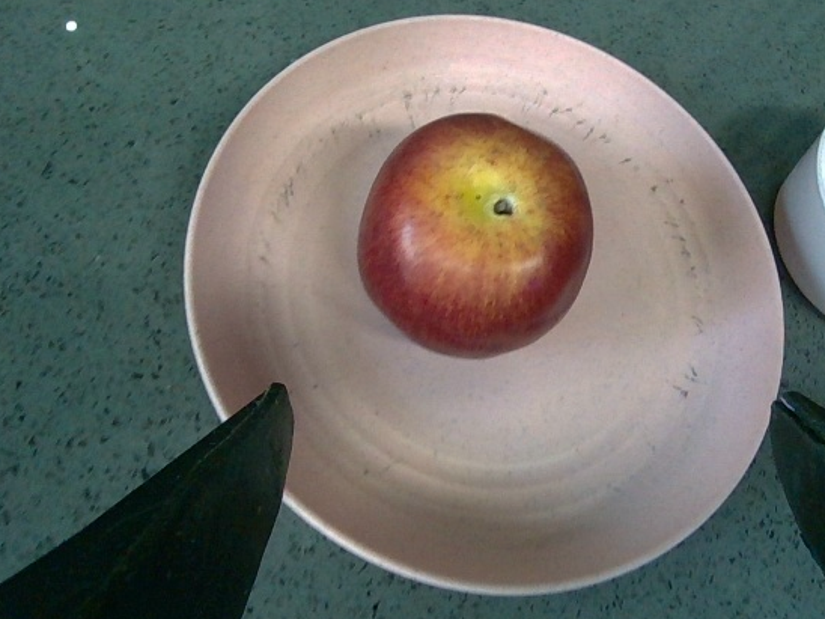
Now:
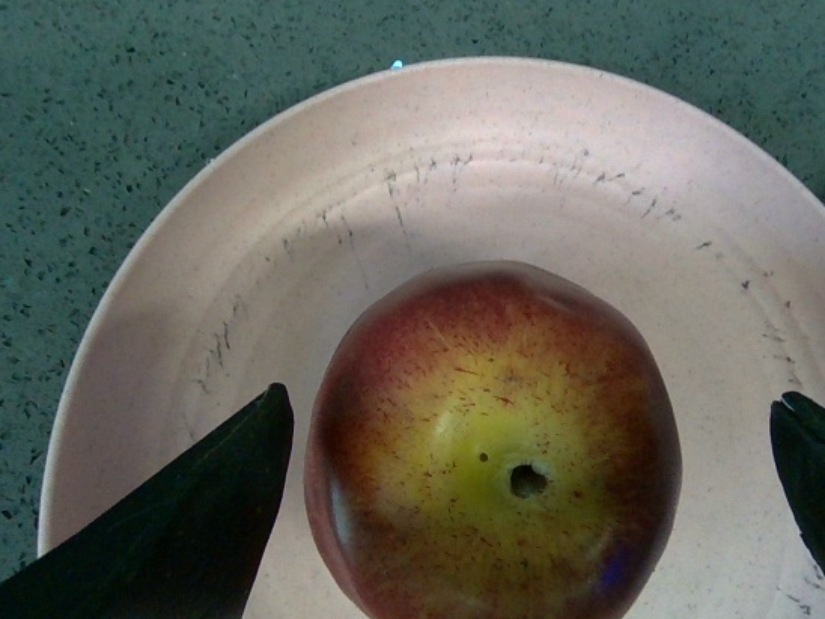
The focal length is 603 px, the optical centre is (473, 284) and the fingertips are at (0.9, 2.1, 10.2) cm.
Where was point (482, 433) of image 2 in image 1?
[478, 180]
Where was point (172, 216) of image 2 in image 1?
[262, 98]
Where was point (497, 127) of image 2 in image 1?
[483, 68]
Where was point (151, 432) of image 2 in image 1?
[242, 237]
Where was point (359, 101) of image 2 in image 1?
[390, 37]
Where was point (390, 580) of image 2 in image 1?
[424, 254]
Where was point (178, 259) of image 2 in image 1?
[264, 128]
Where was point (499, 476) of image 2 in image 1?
[487, 206]
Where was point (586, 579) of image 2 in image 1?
[534, 255]
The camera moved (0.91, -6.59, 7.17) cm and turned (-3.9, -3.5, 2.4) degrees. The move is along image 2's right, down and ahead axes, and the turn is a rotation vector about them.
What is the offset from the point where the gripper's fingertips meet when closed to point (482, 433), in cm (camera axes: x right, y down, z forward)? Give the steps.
In image 1: (478, 180)
Lens distortion: small
Without the rotation = (478, 180) rotated by (3.9, 3.5, -2.4) degrees = (510, 136)
Disparity in y = 136 - 433 = -297 px
Pixels from centre = 136 - 284 = -148 px
Depth = (focal length · move down - pixels from centre · move ahead) / disparity = (603 · (-6.59) - (-148) · 7.17) / (-297) = (-3973.77 - (-1061.16)) / (-297) = -2912.61 / (-297) = 9.8 cm
Right of the camera = (x - centre x) · depth / focal length = (482 - 473) · 9.8 / 603 = 0.1 cm
Down from the camera = (y - centre y) · depth / focal length = (433 - 284) · 9.8 / 603 = 2.4 cm
Offset = (right, down, depth) - fingertips = (0.1, 2.4, 9.8) - (0.9, 2.1, 10.2) = (-0.8, 0.3, -0.4) cm
Between the fingers? yes
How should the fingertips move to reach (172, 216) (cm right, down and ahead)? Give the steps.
In image 1: (262, 98)
Lens distortion: small
Without the rotation = (262, 98) rotated by (3.9, 3.5, -2.4) degrees = (290, 65)
Disparity in y = 65 - 216 = -151 px
Pixels from centre = 65 - 284 = -219 px
Depth = (focal length · move down - pixels from centre · move ahead) / disparity = (603 · (-6.59) - (-219) · 7.17) / (-151) = (-3973.77 - (-1570.23)) / (-151) = -2403.54 / (-151) = 15.9 cm
Right of the camera = (x - centre x) · depth / focal length = (172 - 473) · 15.9 / 603 = -7.9 cm
Down from the camera = (y - centre y) · depth / focal length = (216 - 284) · 15.9 / 603 = -1.8 cm
Offset = (right, down, depth) - fingertips = (-7.9, -1.8, 15.9) - (0.9, 2.1, 10.2) = (-8.8, -3.9, 5.7) cm
Between the fingers? no
